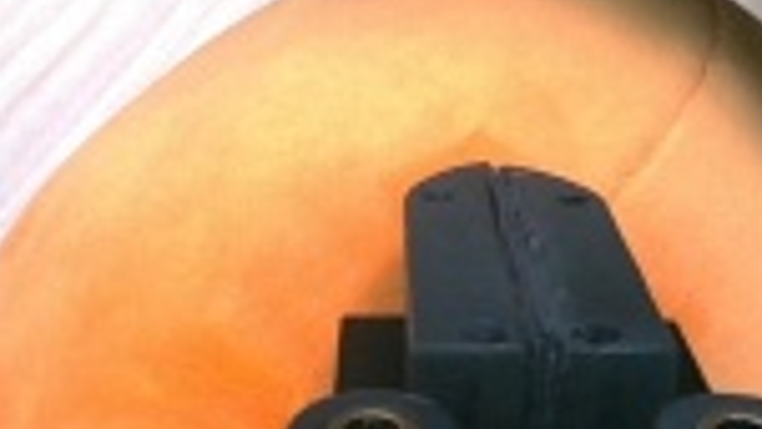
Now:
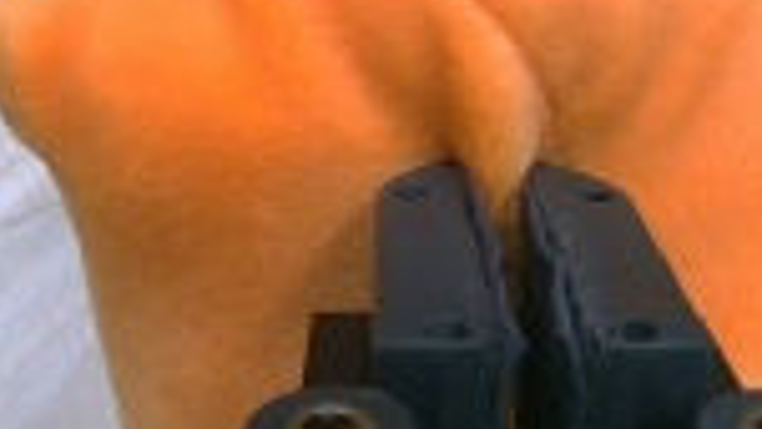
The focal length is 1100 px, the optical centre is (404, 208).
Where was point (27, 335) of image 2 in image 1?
out of view
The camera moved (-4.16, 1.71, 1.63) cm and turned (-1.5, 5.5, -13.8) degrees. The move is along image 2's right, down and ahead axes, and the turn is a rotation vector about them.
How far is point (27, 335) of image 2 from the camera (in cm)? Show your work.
Match in image 1: out of view, so can't triangulate
Estimated depth ≈ 18.3 cm
